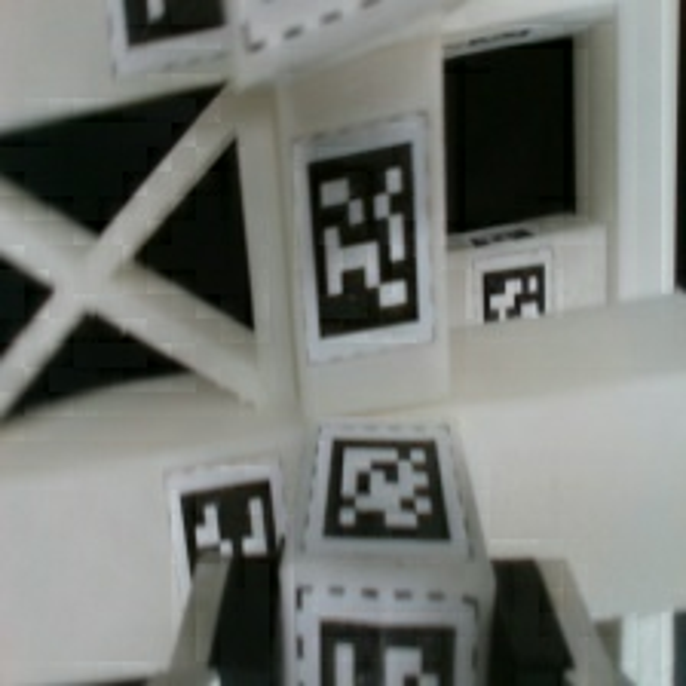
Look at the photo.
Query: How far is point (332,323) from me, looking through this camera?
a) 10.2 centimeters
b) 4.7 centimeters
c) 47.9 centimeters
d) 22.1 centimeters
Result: a
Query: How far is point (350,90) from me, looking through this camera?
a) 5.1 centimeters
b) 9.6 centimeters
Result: b
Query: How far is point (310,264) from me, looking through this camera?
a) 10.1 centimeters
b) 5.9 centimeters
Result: a
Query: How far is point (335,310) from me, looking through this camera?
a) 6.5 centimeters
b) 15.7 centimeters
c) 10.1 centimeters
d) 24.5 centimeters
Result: c
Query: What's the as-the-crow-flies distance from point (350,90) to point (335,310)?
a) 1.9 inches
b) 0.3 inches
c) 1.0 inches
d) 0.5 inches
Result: c
